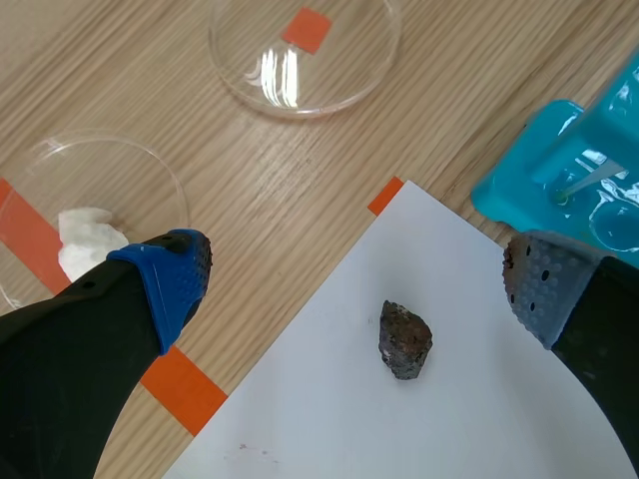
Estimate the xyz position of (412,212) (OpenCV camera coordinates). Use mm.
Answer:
(39, -15, 169)

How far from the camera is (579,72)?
0.18 m

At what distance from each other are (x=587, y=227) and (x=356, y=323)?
9.7 centimetres

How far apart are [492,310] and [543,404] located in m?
0.04

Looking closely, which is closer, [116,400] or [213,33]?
[116,400]

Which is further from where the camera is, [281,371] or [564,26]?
[564,26]

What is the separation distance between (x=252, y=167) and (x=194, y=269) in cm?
8.6

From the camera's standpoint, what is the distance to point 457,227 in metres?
0.17

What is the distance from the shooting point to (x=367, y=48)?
18.8cm

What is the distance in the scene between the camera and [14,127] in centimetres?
19.2

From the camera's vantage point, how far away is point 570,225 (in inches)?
5.89

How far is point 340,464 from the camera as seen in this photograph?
0.15 m

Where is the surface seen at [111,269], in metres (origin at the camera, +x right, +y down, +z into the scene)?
(-0.046, 0.005, 0.084)

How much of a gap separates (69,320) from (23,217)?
5.88 inches

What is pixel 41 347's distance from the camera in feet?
0.21

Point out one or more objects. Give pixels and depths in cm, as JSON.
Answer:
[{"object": "dark rock", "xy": [404, 339], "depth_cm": 13.8}]

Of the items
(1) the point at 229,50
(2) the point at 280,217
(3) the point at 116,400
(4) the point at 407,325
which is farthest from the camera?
(1) the point at 229,50

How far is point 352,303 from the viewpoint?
16.2cm
